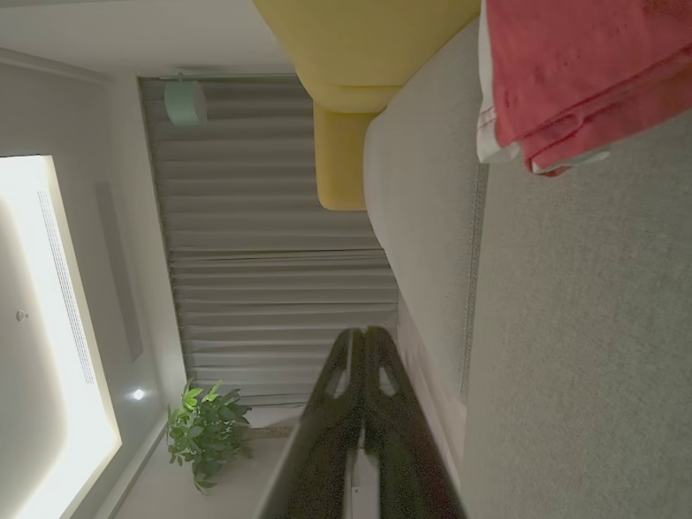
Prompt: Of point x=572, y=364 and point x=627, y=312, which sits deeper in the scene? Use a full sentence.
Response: Of point x=572, y=364 and point x=627, y=312, the more distant from the viewpoint is point x=572, y=364.

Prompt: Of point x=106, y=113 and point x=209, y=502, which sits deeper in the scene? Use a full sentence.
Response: Of point x=106, y=113 and point x=209, y=502, the more distant from the viewpoint is point x=106, y=113.

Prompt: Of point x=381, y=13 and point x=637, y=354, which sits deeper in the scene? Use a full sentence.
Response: Of point x=381, y=13 and point x=637, y=354, the more distant from the viewpoint is point x=381, y=13.

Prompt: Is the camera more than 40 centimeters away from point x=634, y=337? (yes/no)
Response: No.

